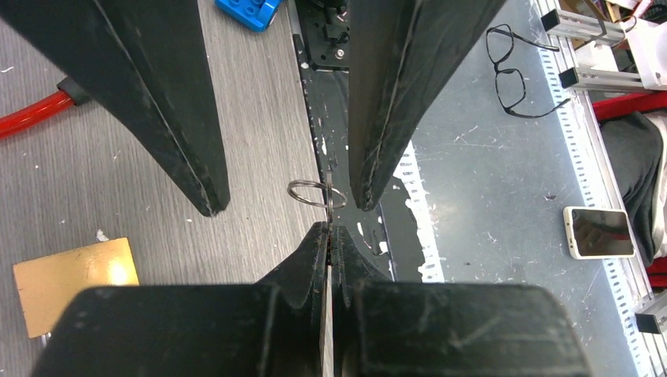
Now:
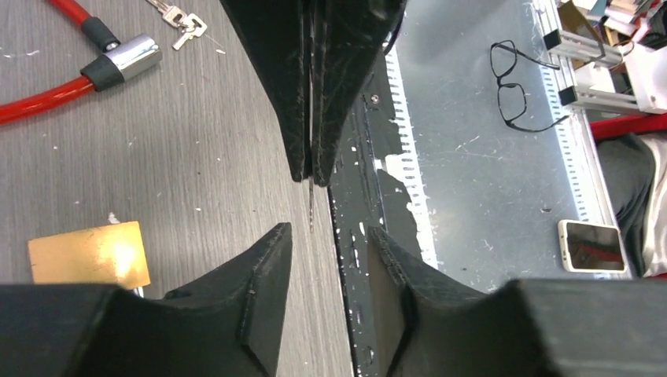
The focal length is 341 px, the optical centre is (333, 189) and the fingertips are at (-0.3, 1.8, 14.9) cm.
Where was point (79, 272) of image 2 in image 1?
[68, 294]
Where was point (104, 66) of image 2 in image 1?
[80, 79]
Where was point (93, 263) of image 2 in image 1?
[83, 284]
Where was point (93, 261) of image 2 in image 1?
[83, 281]
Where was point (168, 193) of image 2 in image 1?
[157, 206]
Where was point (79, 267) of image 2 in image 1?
[68, 289]
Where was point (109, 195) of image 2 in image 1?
[96, 212]
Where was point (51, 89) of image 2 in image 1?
[29, 106]
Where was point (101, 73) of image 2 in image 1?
[78, 86]
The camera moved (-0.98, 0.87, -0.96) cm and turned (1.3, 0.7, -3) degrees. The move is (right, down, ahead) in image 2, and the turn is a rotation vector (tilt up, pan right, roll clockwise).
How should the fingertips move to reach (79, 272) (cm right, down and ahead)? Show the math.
In image 1: (68, 294)
Lens distortion: small
Without the rotation = (68, 294) rotated by (-1.3, -0.7, 3) degrees = (54, 289)
Shift in x = 54 - 79 = -25 px
Pixels from centre = 54 - 333 = -279 px
Depth = (focal length × move right - pixels from centre × move ahead) / shift = (341 × (-0.98) - (-279) × (-0.96)) / (-25) = (-334.18 - 267.84) / (-25) = -602.02 / (-25) = 24.1 cm
Right of the camera ≈ -18.2 cm
Down from the camera ≈ 5.9 cm
From the fingertips = (right, down, depth) - fingertips = (-18.2, 5.9, 24.1) - (-0.3, 1.8, 14.9) = (-17.9, 4.1, 9.2) cm
If I closed now, would that point be between the fingertips? no
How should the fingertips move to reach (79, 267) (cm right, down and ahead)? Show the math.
In image 1: (68, 289)
Lens distortion: small
Without the rotation = (68, 289) rotated by (-1.3, -0.7, 3) degrees = (54, 284)
Shift in x = 54 - 79 = -25 px
Pixels from centre = 54 - 333 = -279 px
Depth = (focal length × move right - pixels from centre × move ahead) / shift = (341 × (-0.98) - (-279) × (-0.96)) / (-25) = (-334.18 - 267.84) / (-25) = -602.02 / (-25) = 24.1 cm
Right of the camera ≈ -18.2 cm
Down from the camera ≈ 5.6 cm
From the fingertips = (right, down, depth) - fingertips = (-18.2, 5.6, 24.1) - (-0.3, 1.8, 14.9) = (-17.9, 3.8, 9.2) cm
If I closed now, would that point be between the fingertips? no
